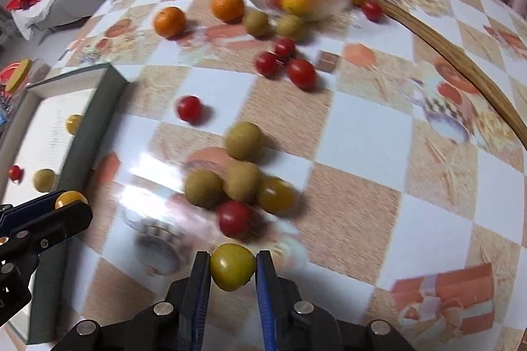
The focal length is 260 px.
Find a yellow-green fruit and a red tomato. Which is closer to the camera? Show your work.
Yellow-green fruit: at (232, 261), depth ≈ 11.0 cm
Red tomato: at (301, 73), depth ≈ 16.9 cm
Compare the depths: 11.0 < 16.9
Closer: yellow-green fruit
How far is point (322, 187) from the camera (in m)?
0.160
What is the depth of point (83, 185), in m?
0.216
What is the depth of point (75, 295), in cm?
19.1
